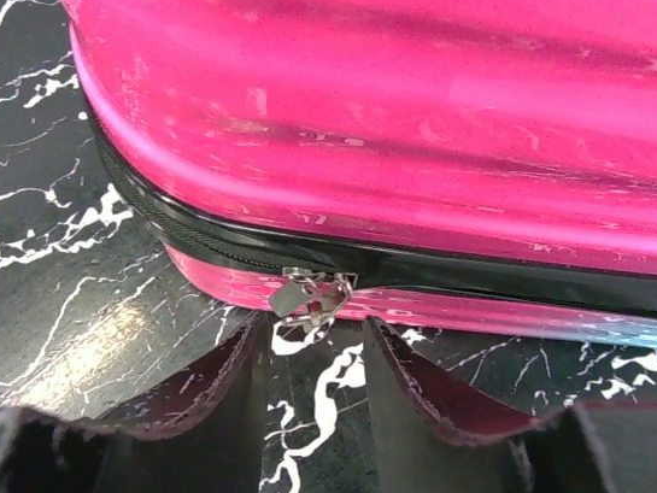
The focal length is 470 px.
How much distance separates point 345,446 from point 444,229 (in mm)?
165

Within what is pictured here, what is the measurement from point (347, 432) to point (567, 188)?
184 millimetres

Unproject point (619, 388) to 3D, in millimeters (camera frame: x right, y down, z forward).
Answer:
(174, 85, 279)

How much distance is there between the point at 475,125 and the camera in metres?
0.093

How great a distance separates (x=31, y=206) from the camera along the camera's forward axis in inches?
10.67

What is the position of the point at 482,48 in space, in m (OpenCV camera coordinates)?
(0.025, -0.032, 0.078)

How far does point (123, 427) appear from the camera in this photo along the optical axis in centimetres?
6.6

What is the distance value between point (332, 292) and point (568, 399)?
19.8cm

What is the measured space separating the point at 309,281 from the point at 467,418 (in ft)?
0.281

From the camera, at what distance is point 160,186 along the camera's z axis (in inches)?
5.13

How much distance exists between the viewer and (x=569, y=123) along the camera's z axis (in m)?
0.090

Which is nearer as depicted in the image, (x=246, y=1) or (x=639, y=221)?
(x=246, y=1)

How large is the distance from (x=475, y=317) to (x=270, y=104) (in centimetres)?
17.3

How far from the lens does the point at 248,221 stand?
13.2 centimetres

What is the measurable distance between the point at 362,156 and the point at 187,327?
18.6 cm

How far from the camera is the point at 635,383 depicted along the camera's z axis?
0.282m

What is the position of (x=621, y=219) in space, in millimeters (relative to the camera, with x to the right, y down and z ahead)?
(74, -7, 120)

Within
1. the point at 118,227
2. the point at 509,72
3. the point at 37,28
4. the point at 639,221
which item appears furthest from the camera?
the point at 37,28

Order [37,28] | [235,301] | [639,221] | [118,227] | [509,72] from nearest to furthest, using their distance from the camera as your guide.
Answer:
[509,72]
[639,221]
[235,301]
[118,227]
[37,28]

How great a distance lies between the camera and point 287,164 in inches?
4.28

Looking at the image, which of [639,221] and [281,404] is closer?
[639,221]

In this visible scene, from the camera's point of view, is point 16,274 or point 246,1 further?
point 16,274

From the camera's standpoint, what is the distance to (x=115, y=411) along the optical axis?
7.6cm
